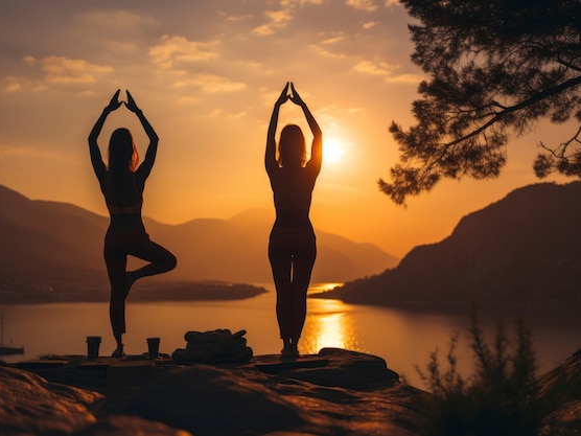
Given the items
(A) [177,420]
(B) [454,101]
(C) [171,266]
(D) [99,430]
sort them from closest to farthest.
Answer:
1. (D) [99,430]
2. (A) [177,420]
3. (C) [171,266]
4. (B) [454,101]

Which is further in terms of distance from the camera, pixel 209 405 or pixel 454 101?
pixel 454 101

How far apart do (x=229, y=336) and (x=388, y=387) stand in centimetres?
215

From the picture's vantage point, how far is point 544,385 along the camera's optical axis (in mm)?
10618

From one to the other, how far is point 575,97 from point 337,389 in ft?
27.4

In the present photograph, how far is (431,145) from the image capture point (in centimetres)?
1271

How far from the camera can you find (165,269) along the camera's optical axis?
28.5 feet

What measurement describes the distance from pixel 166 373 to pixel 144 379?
3.93ft

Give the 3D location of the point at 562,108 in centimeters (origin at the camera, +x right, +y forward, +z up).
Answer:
(537, 1280, 216)

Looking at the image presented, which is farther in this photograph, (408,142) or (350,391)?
(408,142)

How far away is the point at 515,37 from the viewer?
10346 mm

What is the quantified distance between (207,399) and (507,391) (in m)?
2.48

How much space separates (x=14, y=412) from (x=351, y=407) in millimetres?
3157

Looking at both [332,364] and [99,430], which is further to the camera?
[332,364]

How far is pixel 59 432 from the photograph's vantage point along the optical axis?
378 cm

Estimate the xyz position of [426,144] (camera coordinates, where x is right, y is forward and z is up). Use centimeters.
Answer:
(268, 1275, 144)

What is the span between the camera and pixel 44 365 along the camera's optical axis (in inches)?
308

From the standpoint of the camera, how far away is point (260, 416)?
483cm

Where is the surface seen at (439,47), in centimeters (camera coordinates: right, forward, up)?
(280, 1220, 320)

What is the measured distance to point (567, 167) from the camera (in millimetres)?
12468

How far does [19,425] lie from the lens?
3.81 metres

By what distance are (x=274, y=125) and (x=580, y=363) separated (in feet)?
18.6

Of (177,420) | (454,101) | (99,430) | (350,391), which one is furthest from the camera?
(454,101)
